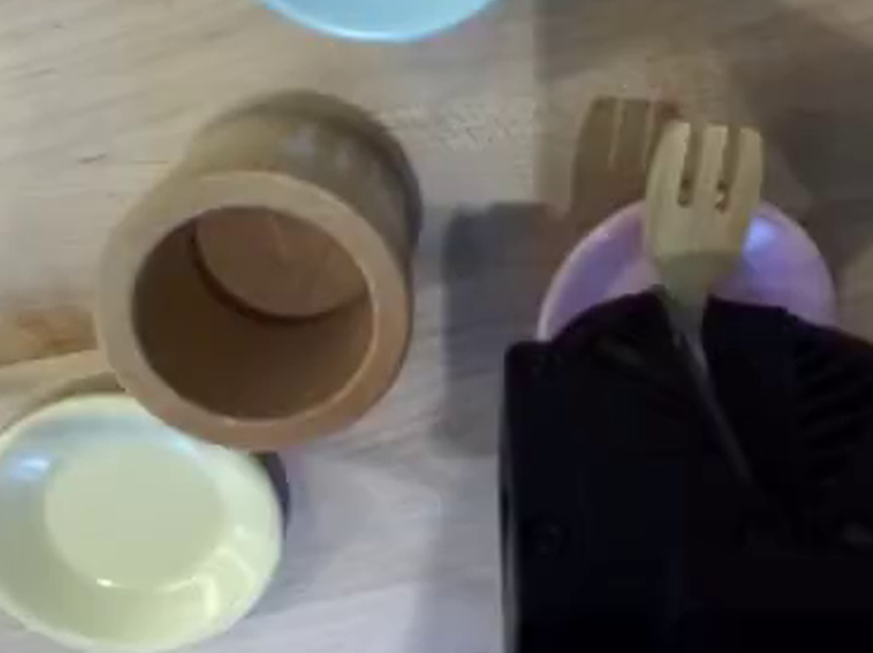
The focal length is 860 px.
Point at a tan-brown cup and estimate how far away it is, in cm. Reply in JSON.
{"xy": [254, 261], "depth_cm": 20.6}
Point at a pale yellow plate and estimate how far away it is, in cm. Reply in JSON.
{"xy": [124, 526], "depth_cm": 23.2}
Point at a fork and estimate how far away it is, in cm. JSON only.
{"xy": [708, 159], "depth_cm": 19.0}
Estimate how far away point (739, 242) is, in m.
0.19
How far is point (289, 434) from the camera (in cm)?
16.9
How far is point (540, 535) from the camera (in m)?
0.13
